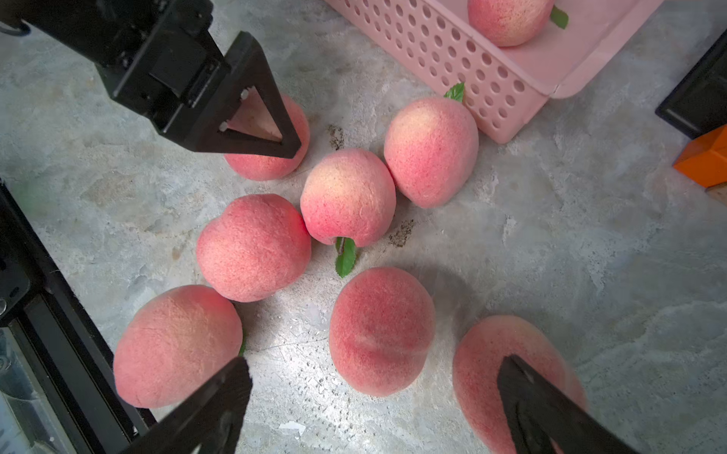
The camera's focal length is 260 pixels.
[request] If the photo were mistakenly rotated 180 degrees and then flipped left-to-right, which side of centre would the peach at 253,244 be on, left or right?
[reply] left
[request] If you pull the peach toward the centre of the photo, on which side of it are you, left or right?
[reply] right
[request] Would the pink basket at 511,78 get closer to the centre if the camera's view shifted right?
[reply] yes
